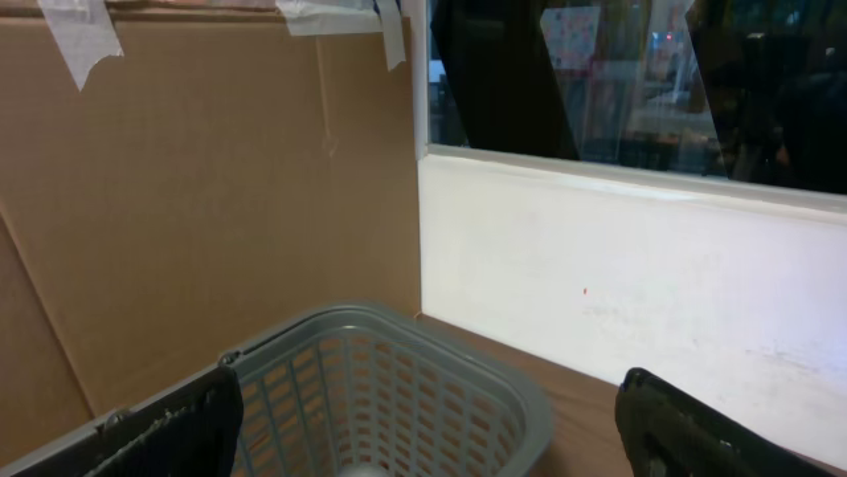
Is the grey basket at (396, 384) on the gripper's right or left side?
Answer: Left
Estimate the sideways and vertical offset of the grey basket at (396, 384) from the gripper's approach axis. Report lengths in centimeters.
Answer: 3.5 cm left, then 30.0 cm down
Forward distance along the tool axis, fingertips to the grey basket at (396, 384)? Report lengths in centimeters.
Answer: 30.4 cm
